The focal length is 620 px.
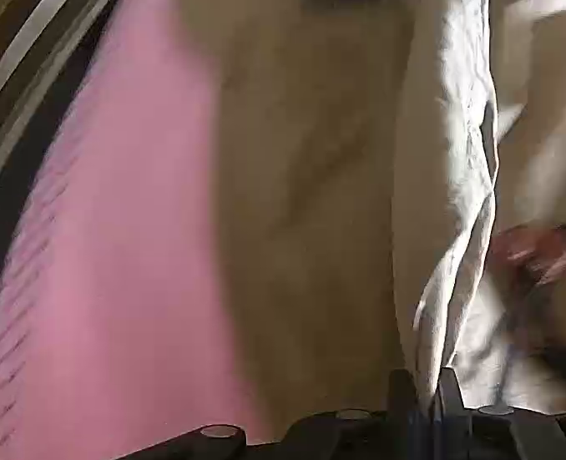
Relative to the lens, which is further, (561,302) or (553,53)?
(553,53)

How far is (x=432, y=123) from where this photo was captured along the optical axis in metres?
0.18

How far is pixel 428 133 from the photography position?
0.576 ft

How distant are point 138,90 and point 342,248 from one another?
0.10 metres

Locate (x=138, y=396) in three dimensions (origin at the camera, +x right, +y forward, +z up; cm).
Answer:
(-4.5, 18.1, -4.9)

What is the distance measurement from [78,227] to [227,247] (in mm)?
51

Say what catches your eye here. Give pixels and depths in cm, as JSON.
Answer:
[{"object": "pink cloth-covered table", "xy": [104, 235], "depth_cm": 20.0}, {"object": "beige garment", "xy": [321, 118], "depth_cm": 23.5}]

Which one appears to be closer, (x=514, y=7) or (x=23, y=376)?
(x=23, y=376)

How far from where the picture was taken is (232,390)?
0.629 feet

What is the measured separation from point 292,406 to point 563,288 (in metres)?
0.13

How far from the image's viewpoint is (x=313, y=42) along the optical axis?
25.0 centimetres

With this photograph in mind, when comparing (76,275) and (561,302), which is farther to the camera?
(561,302)

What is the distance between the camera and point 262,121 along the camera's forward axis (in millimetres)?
232

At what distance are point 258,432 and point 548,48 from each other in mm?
237

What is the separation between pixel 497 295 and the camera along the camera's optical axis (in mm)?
234

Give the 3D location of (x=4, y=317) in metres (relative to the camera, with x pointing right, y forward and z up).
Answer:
(-0.088, 0.179, -0.026)

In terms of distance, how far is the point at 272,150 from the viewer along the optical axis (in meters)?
0.23

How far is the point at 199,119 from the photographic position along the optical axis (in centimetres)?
22.8
